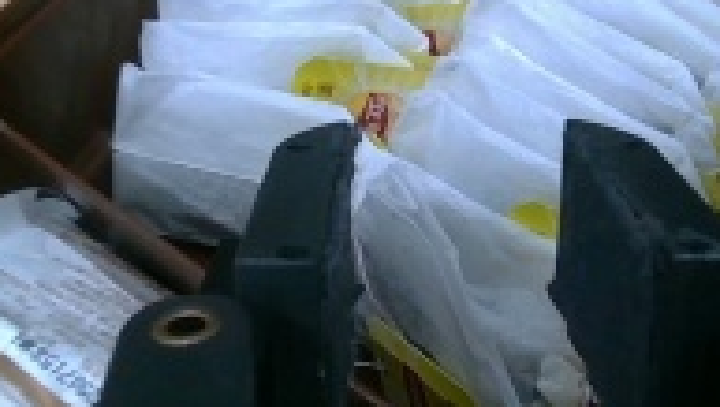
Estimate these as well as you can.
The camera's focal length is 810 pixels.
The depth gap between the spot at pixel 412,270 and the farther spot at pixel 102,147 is 3.4 cm.
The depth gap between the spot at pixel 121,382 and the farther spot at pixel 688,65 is 9.5 cm.
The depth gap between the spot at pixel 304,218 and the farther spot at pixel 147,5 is 9.7 cm.
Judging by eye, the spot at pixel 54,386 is 13.3 cm from the camera.
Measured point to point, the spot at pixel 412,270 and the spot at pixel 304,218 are 7.5 cm apart.
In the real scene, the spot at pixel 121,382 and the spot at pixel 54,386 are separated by 7.8 cm, point to point.
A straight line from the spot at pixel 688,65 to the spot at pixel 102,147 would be 12.8 cm long.
